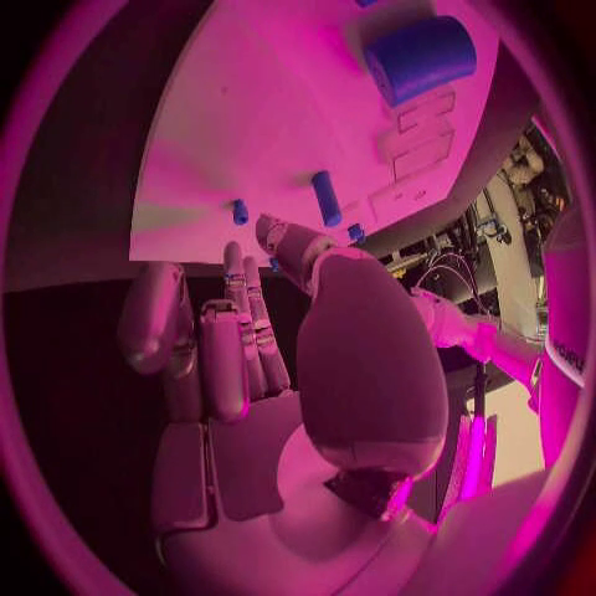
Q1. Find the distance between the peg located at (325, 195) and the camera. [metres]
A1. 0.124

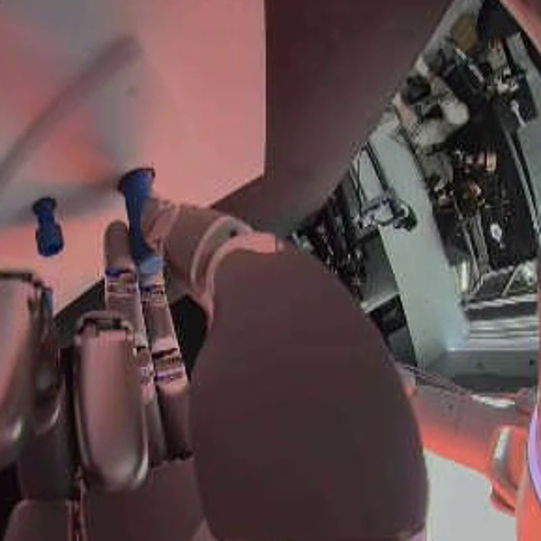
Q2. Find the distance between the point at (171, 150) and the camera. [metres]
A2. 0.128

